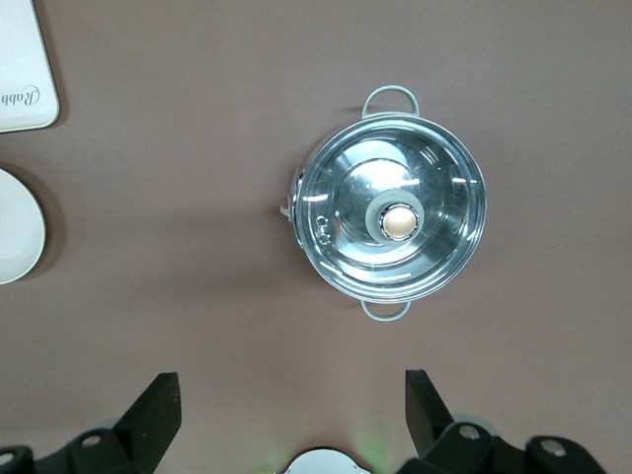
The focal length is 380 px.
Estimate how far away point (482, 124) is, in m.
0.589
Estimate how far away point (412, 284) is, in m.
0.527
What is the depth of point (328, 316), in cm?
66.3
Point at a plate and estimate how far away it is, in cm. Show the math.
Pixel: (23, 227)
Opposite edges: (22, 185), (22, 276)
Apparent size = 276 - 185 = 91 px
True size ≈ 14.7 cm
Depth = focal length * true size / apparent size = 380 * 14.7 / 91 = 61.4 cm
